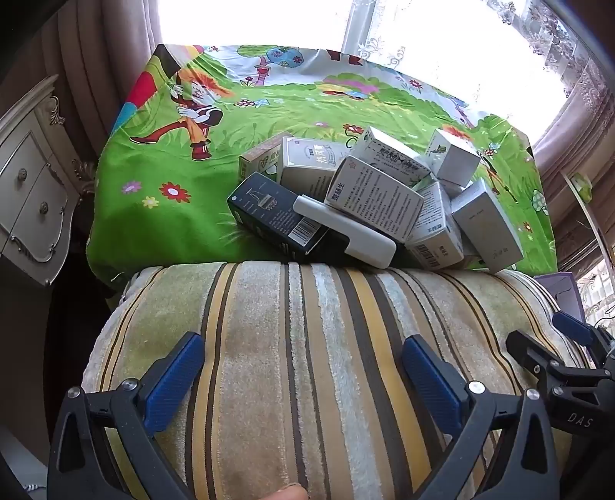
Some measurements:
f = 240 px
**Of pixel [462, 394] and pixel [461, 207], which is a longer way from the camera?**
Pixel [461, 207].

**Which of these is closer to the viewer: pixel [340, 457] or pixel [270, 230]?**
Pixel [340, 457].

**Estimate the camera's range to pixel [386, 219]. I need it in centimetres.**
~16.1cm.

**What distance separates pixel [117, 145] from the camera in centimetres?**
~18.9cm.

**Camera distance of pixel [336, 159] in centimetres?**
~20.3cm.

